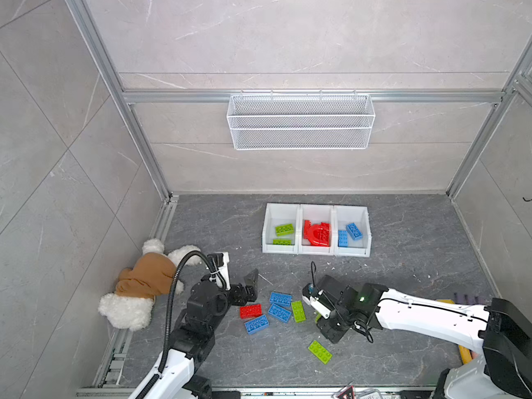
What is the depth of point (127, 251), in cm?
100.8
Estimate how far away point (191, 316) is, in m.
0.62
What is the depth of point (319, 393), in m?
0.79
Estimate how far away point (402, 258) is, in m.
1.04
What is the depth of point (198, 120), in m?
1.01
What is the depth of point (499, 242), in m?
1.00
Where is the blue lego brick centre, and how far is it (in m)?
(277, 312), 0.899 m
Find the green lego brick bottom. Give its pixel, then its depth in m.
(321, 353), 0.832 m
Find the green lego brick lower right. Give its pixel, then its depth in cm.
(282, 230), 108.6 cm
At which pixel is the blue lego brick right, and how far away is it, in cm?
(343, 237), 107.3 cm
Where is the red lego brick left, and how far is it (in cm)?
(246, 311), 89.4 cm
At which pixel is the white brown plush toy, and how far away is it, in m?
(129, 307), 0.851 m
